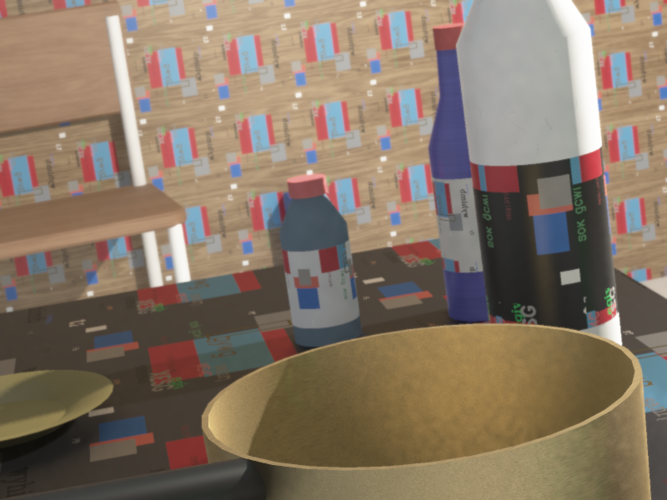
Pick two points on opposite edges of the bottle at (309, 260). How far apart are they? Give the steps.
True size ~ 5.3 cm
Edge pixels: (284, 264), (351, 255)
Size in pixels = sqrt((351 - 284)**2 + (264 - 255)**2) = 68 px
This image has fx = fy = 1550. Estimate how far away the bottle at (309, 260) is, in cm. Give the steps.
Distance = focal length * true size / size in pixels = 1550 * 5.3 / 68 = 120.8 cm
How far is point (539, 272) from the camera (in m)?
1.01
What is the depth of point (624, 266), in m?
3.72
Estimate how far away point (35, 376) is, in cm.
119.4
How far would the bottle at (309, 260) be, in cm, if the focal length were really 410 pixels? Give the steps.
Distance = focal length * true size / size in pixels = 410 * 5.3 / 68 = 32.0 cm
